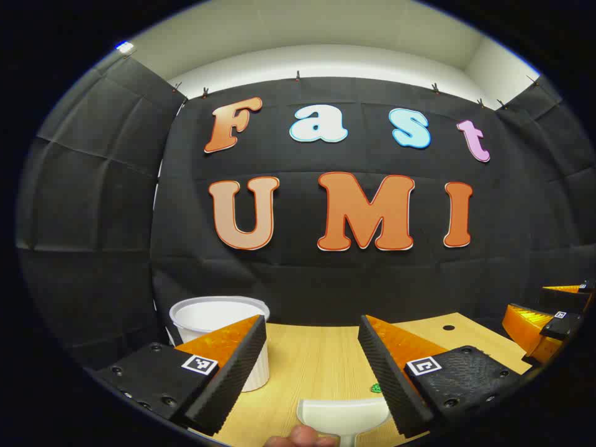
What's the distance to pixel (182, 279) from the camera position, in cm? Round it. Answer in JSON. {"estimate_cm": 71}
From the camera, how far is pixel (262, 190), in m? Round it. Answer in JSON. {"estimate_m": 0.69}
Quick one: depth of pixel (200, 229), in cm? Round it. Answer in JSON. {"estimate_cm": 73}
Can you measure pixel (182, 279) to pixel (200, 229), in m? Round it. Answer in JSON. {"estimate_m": 0.26}
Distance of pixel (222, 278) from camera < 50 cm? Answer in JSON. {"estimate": false}
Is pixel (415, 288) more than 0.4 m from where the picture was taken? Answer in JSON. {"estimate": true}
